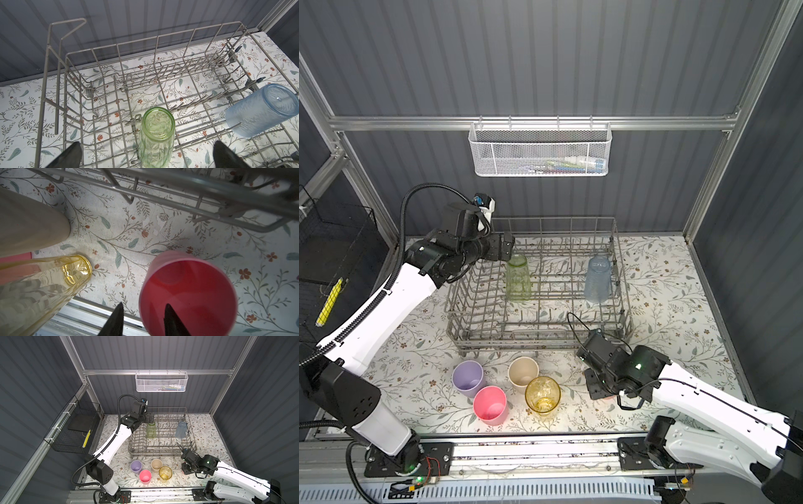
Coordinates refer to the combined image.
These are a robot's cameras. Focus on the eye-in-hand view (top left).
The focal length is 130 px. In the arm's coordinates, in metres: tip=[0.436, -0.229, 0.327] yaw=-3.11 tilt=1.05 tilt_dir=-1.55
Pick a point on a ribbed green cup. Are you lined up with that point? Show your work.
Ribbed green cup: pixel (157, 139)
Going straight down, the gripper lands at: (143, 160)
Gap right in the picture ~ 0.022 m
Gap up in the picture ~ 0.026 m
Picture right, in the arm's axes = (cos(yaw), sin(yaw)) = (cos(-3.11), sin(-3.11)) = (-1.000, -0.032)
Picture up, in the arm's axes = (-sin(yaw), cos(yaw)) = (0.032, -1.000)
Move = gap right * picture right + gap up * picture up = 0.022 * (-1.000, -0.032) + 0.026 * (0.032, -1.000) = (-0.021, -0.027) m
New position = tip + move = (0.436, -0.229) + (-0.021, -0.027) = (0.415, -0.256) m
Length of the move = sqrt((-0.021)**2 + (-0.027)**2) = 0.034 m
Lined up (within 0.02 m)? 0.034 >= 0.02, so no
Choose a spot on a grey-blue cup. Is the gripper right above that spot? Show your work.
Grey-blue cup: pixel (260, 110)
Going straight down, the gripper lands at: (143, 160)
Gap right in the picture ~ 0.241 m
Gap up in the picture ~ 0.079 m
Picture right, in the arm's axes = (cos(yaw), sin(yaw)) = (cos(-3.11), sin(-3.11)) = (-1.000, -0.032)
Picture up, in the arm's axes = (-sin(yaw), cos(yaw)) = (0.032, -1.000)
Move = gap right * picture right + gap up * picture up = 0.241 * (-1.000, -0.032) + 0.079 * (0.032, -1.000) = (-0.238, -0.087) m
New position = tip + move = (0.436, -0.229) + (-0.238, -0.087) = (0.198, -0.316) m
Length of the move = sqrt((-0.238)**2 + (-0.087)**2) = 0.253 m
Lined up (within 0.02 m)? 0.253 >= 0.02, so no
